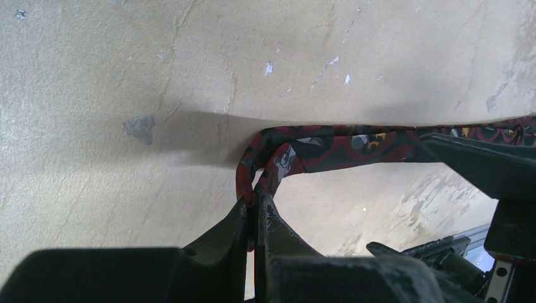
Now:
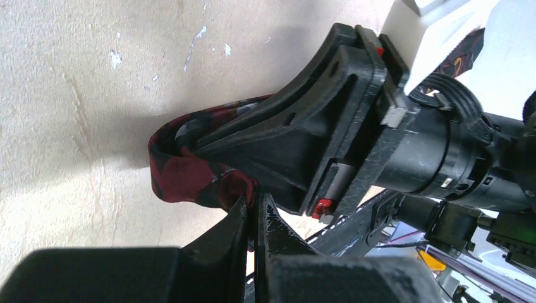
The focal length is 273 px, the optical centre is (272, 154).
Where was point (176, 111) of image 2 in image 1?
[293, 121]
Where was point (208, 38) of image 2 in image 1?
[337, 66]
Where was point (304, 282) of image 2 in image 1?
on the gripper
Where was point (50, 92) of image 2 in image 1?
[218, 84]
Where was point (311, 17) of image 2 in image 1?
[419, 66]
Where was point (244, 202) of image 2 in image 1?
on the gripper
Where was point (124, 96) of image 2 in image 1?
[263, 100]
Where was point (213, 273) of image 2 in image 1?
on the gripper
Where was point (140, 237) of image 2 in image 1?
hidden
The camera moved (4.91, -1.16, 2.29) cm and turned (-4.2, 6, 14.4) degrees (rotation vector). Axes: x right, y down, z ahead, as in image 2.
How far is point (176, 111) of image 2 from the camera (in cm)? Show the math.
Same point in image 1: (293, 121)
Lens distortion: small
Corrected for the turn = (293, 121) rotated by (4.2, -6, -14.4) degrees = (253, 100)
Parallax in x = 253 − 176 = 77 px
Pixels from centre = 253 − 272 = -19 px
Depth = (focal length × move right − pixels from centre × move ahead) / parallax = (273 × 4.91 − (-19) × 2.29) / 77 = (1340.43 − (-43.51)) / 77 = 1383.94 / 77 = 18.0 cm
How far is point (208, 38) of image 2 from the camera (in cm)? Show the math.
Same point in image 1: (337, 66)
Lens distortion: small
Corrected for the turn = (337, 66) rotated by (4.2, -6, -14.4) degrees = (283, 35)
Parallax in x = 283 − 208 = 75 px
Pixels from centre = 283 − 272 = 11 px
Depth = (focal length × move right − pixels from centre × move ahead) / parallax = (273 × 4.91 − 11 × 2.29) / 75 = (1340.43 − 25.19) / 75 = 1315.24 / 75 = 17.5 cm
